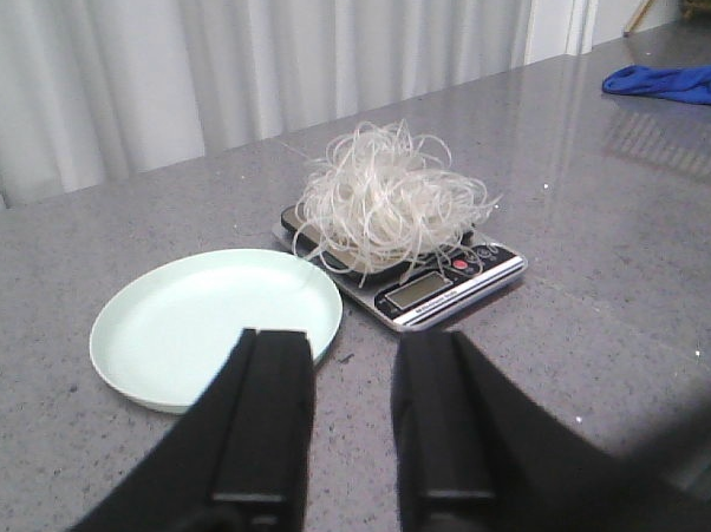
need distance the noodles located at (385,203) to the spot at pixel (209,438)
around 37.3 centimeters

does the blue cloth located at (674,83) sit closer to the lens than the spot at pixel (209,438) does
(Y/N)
N

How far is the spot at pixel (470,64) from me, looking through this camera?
around 102.2 centimeters

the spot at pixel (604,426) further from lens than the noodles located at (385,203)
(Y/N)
N

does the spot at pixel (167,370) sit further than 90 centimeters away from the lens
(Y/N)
N

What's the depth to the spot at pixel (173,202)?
around 65.6 centimeters

